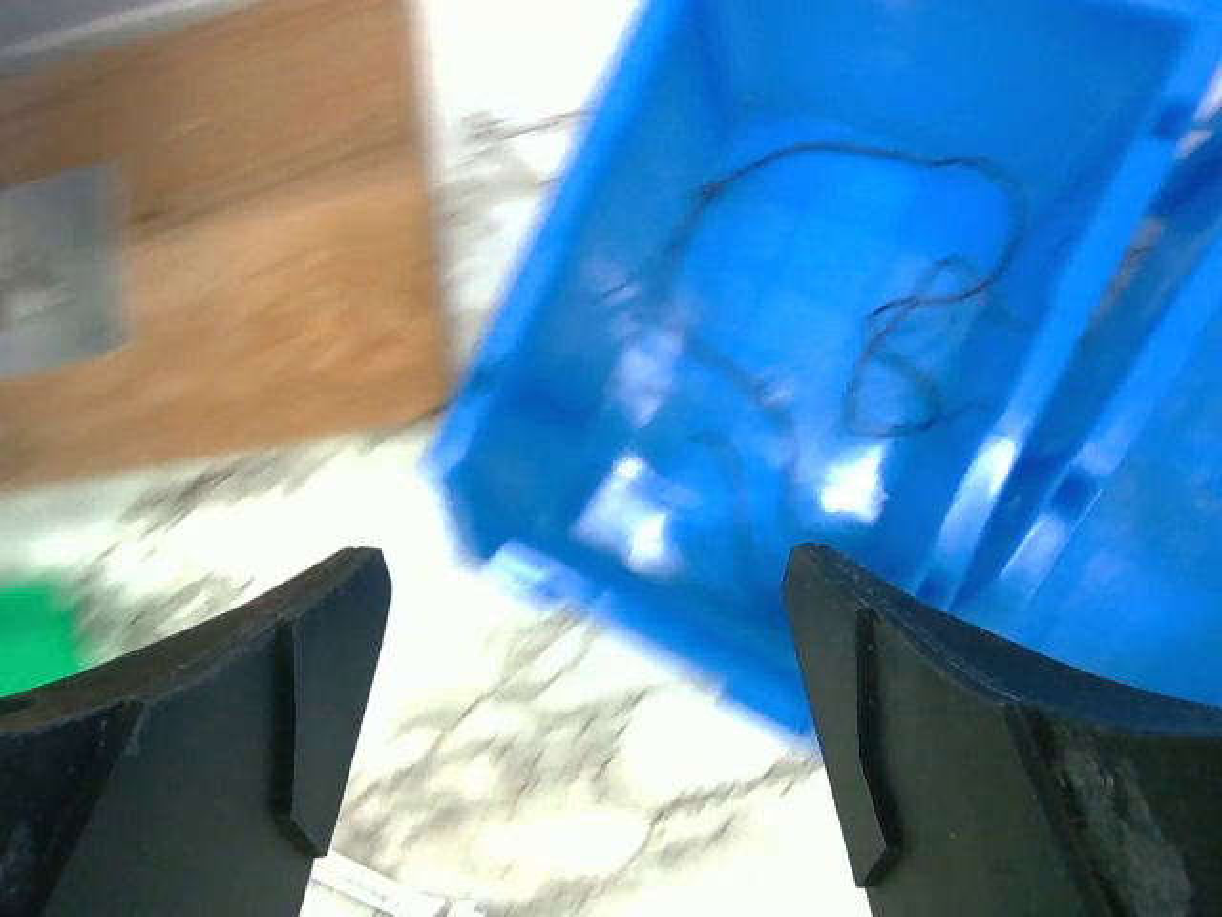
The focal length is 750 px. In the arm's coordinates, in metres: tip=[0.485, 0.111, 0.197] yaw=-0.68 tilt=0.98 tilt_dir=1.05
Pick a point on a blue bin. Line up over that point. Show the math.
Blue bin: pixel (837, 228)
Where the gripper would land: (697, 546)
Gap right in the image ~ 0.062 m
Gap up in the image ~ 0.130 m
Image right, in the arm's axes = (cos(yaw), sin(yaw)) = (cos(-0.68), sin(-0.68)) = (0.778, -0.629)
Image up, in the arm's axes = (-sin(yaw), cos(yaw)) = (0.629, 0.778)
Move = gap right * image right + gap up * image up = 0.062 * (0.778, -0.629) + 0.130 * (0.629, 0.778) = (0.130, 0.062) m
Target = tip + move = (0.485, 0.111) + (0.130, 0.062) = (0.615, 0.173) m
Distance to move = sqrt(0.130**2 + 0.062**2) = 0.144 m
Already lined up (within 0.02 m)? 0.144 >= 0.02, so no
